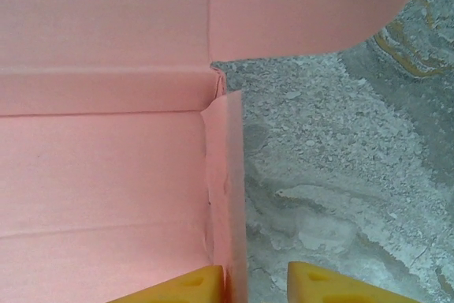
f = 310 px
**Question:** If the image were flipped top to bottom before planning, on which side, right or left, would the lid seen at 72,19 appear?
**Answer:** left

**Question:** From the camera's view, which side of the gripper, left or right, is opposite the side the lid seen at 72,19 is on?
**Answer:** right

